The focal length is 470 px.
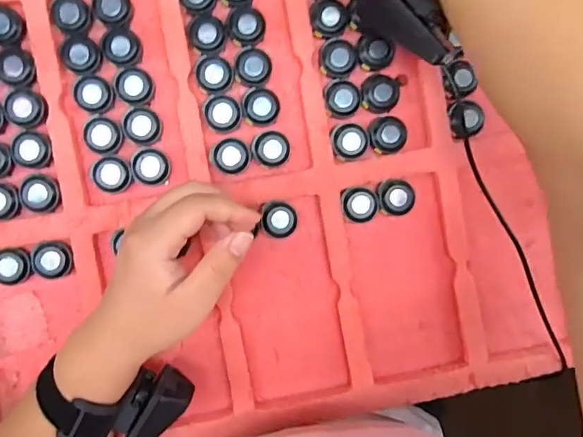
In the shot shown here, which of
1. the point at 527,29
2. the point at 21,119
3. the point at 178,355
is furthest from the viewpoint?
the point at 178,355

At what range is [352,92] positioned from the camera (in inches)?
14.75

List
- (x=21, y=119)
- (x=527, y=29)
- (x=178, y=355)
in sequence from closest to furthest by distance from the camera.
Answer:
(x=527, y=29) < (x=21, y=119) < (x=178, y=355)

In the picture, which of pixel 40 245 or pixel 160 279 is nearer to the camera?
pixel 160 279

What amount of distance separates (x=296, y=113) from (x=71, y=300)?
0.231 meters

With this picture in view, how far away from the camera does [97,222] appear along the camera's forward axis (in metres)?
0.352

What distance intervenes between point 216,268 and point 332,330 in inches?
6.31

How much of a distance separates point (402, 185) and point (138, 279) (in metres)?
0.225

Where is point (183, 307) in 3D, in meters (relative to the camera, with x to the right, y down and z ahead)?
(-0.063, 0.052, 0.274)

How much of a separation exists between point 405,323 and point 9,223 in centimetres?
32.5

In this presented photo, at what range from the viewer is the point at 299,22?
36.9 cm

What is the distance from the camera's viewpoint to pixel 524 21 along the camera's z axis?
261mm

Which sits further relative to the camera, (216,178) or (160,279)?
(216,178)

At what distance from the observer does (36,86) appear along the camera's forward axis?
1.131 ft

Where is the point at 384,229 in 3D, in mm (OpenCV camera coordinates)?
(76, 9, 398)

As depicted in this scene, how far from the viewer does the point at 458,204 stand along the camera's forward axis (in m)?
0.392

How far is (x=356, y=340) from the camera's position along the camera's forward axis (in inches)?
15.44

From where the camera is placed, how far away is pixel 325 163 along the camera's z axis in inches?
14.80

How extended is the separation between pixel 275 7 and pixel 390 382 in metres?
0.315

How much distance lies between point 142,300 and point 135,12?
0.228m

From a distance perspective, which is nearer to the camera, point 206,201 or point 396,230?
point 206,201

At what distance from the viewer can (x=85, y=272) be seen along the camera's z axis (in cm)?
35.7

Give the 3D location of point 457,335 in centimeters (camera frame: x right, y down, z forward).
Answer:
(13.8, 9.8, 40.9)
